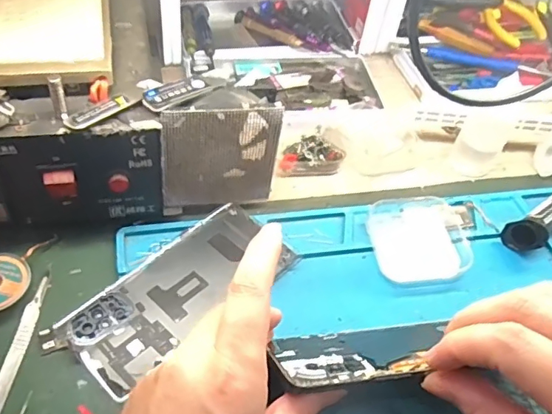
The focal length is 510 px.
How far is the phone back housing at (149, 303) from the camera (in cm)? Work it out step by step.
Endpoints: (239, 207), (85, 366)
Real size ≈ 14.2 cm
Size in pixels = √((239 - 85)² + (366 - 207)²) = 221 px
Distance from the camera = focal length × real size / size in pixels = 510 × 14.2 / 221 = 32.8 cm
